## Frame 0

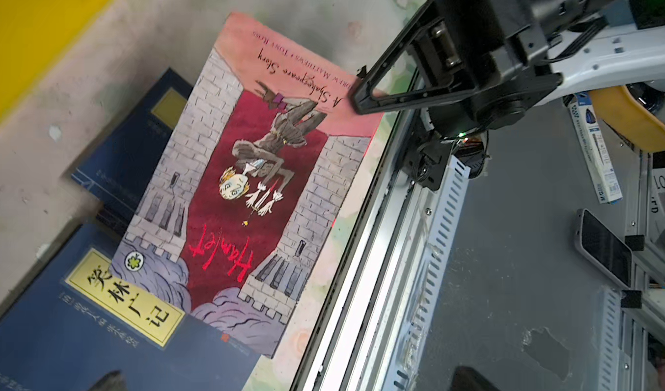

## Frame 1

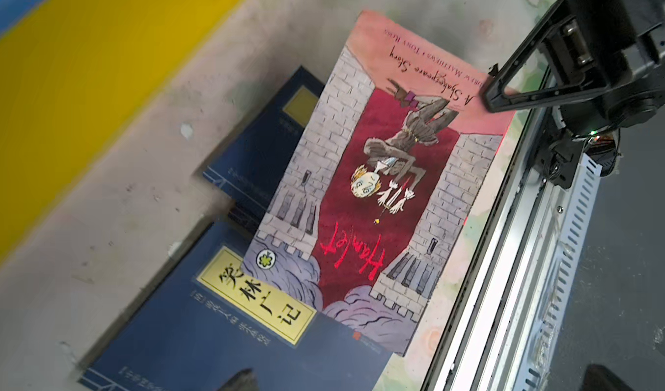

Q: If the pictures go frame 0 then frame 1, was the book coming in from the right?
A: no
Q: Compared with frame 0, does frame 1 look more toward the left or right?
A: left
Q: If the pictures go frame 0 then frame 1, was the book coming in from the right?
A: no
